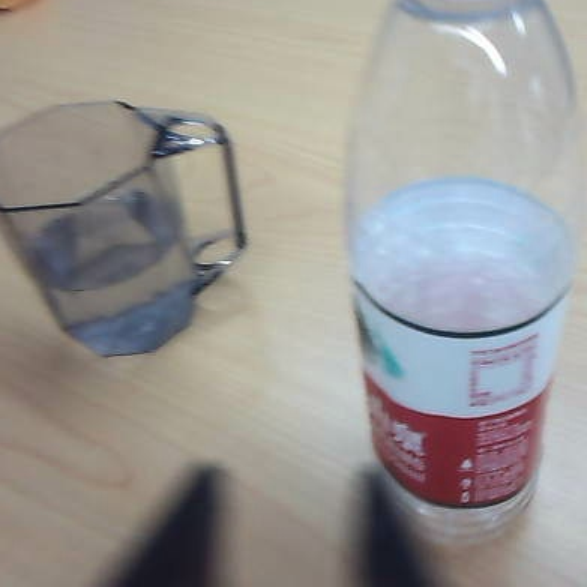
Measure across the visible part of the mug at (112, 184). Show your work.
True size ≈ 11.4 cm
Endpoints: (59, 105), (194, 304)
Apparent size = √((194 − 59)² + (304 − 105)²) = 240 px
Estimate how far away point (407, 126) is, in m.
0.16
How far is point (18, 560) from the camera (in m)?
0.27
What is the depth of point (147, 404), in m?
0.32
